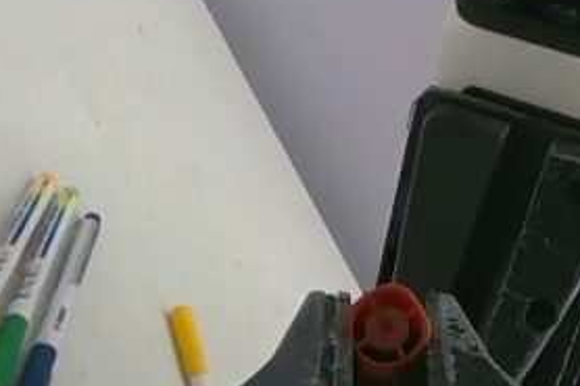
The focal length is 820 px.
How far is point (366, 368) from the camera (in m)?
0.127
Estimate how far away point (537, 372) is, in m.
0.224
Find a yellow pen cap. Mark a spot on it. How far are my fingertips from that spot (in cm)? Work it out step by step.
Where the fingertips would meet: at (393, 312), depth ≈ 14.9 cm
Yellow pen cap: at (186, 334), depth ≈ 45.0 cm
Ahead = object depth - fingertip depth = 45.0 - 14.9 = 30.1 cm
Right of the fingertips ≈ -11.4 cm
Down from the fingertips ≈ 4.9 cm
Distance = sqrt(ahead^2 + right^2 + down^2) = sqrt(30.1^2 + (-11.4)^2 + 4.9^2) = 32.6 cm
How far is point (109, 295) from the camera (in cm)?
41.9
